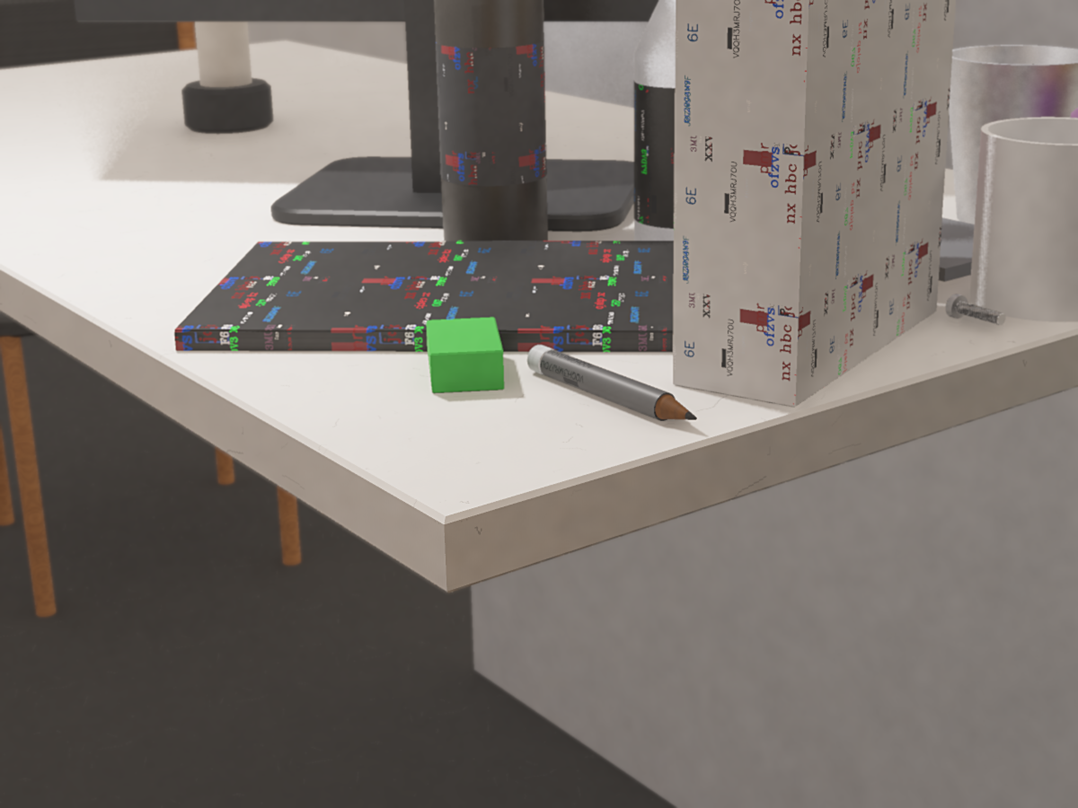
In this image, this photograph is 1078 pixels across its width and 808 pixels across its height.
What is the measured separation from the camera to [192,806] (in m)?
1.980

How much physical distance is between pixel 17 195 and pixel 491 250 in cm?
38.7

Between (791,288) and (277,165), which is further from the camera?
(277,165)

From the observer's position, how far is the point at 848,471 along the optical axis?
1602 mm

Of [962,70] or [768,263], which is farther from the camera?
[962,70]

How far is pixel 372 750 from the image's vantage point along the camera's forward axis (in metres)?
2.090

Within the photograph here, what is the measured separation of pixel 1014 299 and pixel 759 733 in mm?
1083

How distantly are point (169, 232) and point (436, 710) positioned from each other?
50.68 inches

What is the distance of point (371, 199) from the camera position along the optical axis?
1.029 meters

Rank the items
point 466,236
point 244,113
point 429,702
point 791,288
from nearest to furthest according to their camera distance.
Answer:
point 791,288
point 466,236
point 244,113
point 429,702

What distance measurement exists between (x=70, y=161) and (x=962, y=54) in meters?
0.638

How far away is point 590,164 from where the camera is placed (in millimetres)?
1118

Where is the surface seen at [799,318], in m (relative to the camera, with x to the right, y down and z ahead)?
(0.106, -0.035, 0.674)

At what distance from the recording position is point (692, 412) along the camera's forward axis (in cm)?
68.3

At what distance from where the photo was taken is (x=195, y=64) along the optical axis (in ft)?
5.551

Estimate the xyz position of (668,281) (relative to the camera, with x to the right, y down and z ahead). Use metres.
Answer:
(0.065, -0.062, 0.836)

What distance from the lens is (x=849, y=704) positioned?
5.488ft
